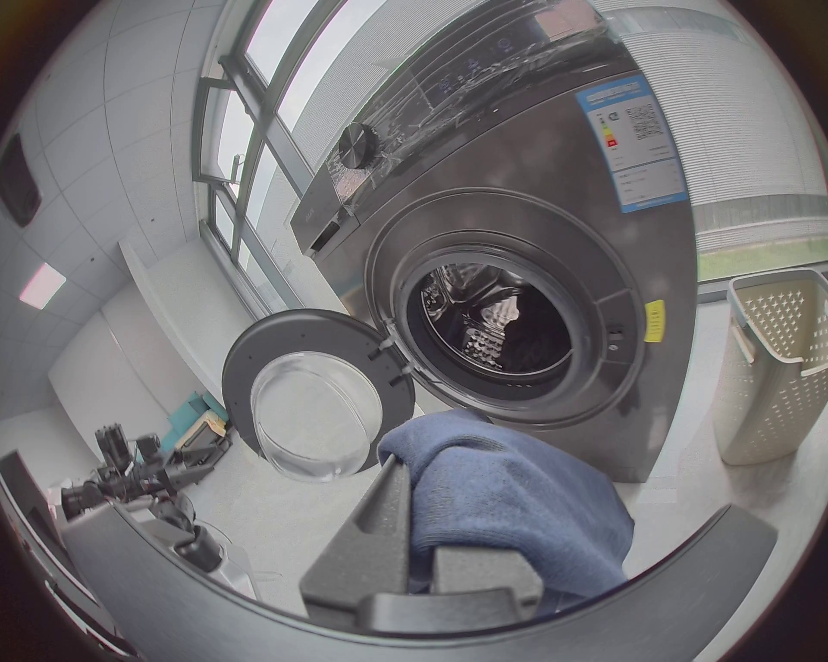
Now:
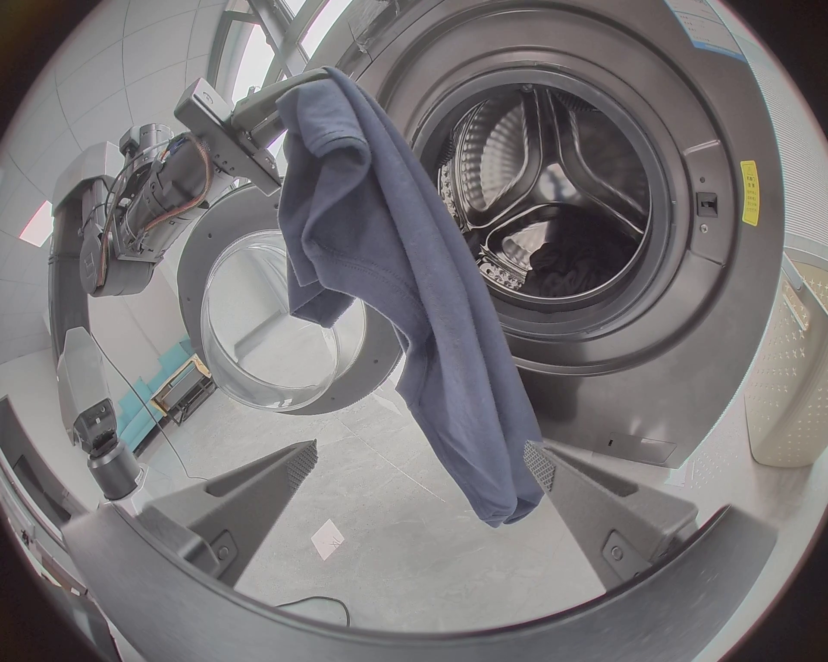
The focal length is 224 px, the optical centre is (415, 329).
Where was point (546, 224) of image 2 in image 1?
[514, 298]
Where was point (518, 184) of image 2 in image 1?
[488, 268]
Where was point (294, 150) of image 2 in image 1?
moved
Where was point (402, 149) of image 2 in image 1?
moved
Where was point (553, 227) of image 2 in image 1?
[520, 301]
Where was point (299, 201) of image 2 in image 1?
moved
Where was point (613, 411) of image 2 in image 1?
[576, 450]
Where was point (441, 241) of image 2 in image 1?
moved
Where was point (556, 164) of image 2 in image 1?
hidden
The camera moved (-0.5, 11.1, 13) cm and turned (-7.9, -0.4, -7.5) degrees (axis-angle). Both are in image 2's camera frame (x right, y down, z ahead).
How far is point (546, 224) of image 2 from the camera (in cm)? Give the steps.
In image 1: (514, 298)
Lens distortion: too large to triangulate
Depth by eye ≈ 43.0 cm
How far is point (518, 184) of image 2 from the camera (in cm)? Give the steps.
In image 1: (488, 268)
Lens distortion: too large to triangulate
Depth by eye ≈ 40.9 cm
